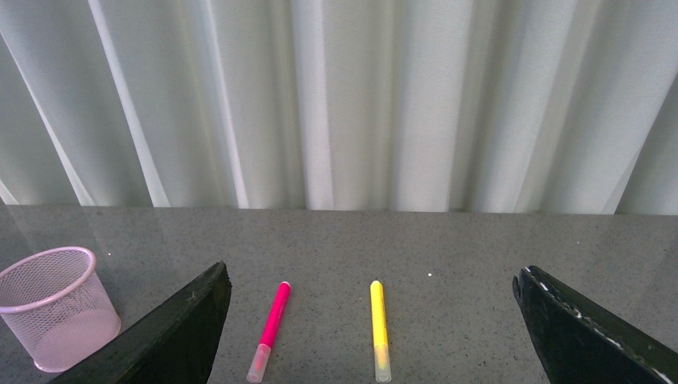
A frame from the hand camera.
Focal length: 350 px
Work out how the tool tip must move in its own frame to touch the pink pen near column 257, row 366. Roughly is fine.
4 inches to the left, 10 inches down, 6 inches forward
